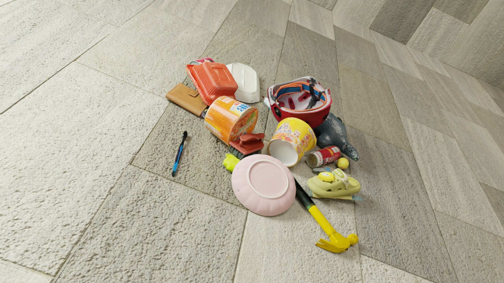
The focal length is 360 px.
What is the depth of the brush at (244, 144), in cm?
110.5
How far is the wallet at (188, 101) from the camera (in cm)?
122.5
